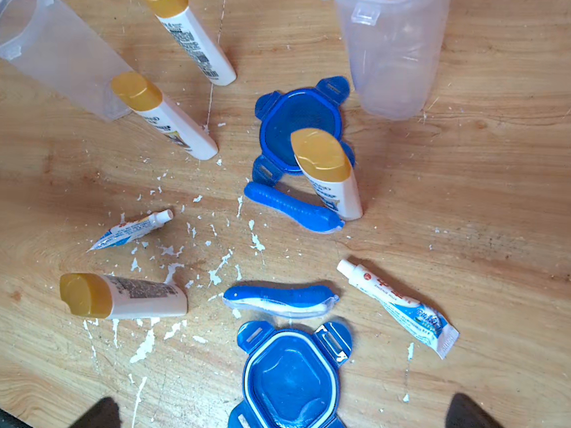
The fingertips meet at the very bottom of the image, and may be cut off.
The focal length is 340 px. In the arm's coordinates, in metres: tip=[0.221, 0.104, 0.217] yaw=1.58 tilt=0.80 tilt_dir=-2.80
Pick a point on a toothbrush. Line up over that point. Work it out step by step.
Toothbrush: pixel (283, 301)
Going straight down, the gripper lands at: (363, 356)
Offset right in the picture ≈ -0.066 m
Offset up in the picture ≈ 0.043 m
Picture right, in the arm's axes = (cos(yaw), sin(yaw)) = (cos(1.58), sin(1.58)) = (-0.009, 1.000)
Picture up, in the arm's axes = (-sin(yaw), cos(yaw)) = (-1.000, -0.009)
Move = offset right * picture right + offset up * picture up = -0.066 * (-0.009, 1.000) + 0.043 * (-1.000, -0.009) = (-0.042, -0.066) m
Goal = tip + move = (0.221, 0.104) + (-0.042, -0.066) = (0.179, 0.038) m
Distance to move = sqrt((-0.042)^2 + (-0.066)^2) = 0.078 m
Lined up already (within 0.02 m)? 0.078 >= 0.02, so no
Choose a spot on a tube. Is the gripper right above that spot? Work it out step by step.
Tube: pixel (396, 306)
Going straight down, the gripper lands at: (363, 356)
Offset right in the picture ≈ 0.029 m
Offset up in the picture ≈ 0.037 m
Picture right, in the arm's axes = (cos(yaw), sin(yaw)) = (cos(1.58), sin(1.58)) = (-0.009, 1.000)
Picture up, in the arm's axes = (-sin(yaw), cos(yaw)) = (-1.000, -0.009)
Move = offset right * picture right + offset up * picture up = 0.029 * (-0.009, 1.000) + 0.037 * (-1.000, -0.009) = (-0.037, 0.029) m
Goal = tip + move = (0.221, 0.104) + (-0.037, 0.029) = (0.184, 0.133) m
Distance to move = sqrt((-0.037)^2 + 0.029^2) = 0.047 m
Lined up (within 0.02 m)? 0.047 >= 0.02, so no
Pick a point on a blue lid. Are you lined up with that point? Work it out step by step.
Blue lid: pixel (290, 393)
Going straight down, the gripper lands at: (363, 356)
Offset right in the picture ≈ -0.063 m
Offset up in the picture ≈ -0.029 m
Picture right, in the arm's axes = (cos(yaw), sin(yaw)) = (cos(1.58), sin(1.58)) = (-0.009, 1.000)
Picture up, in the arm's axes = (-sin(yaw), cos(yaw)) = (-1.000, -0.009)
Move = offset right * picture right + offset up * picture up = -0.063 * (-0.009, 1.000) + (-0.029) * (-1.000, -0.009) = (0.030, -0.063) m
Goal = tip + move = (0.221, 0.104) + (0.030, -0.063) = (0.251, 0.041) m
Distance to move = sqrt(0.030^2 + (-0.063)^2) = 0.070 m
Lined up (within 0.02 m)? 0.070 >= 0.02, so no
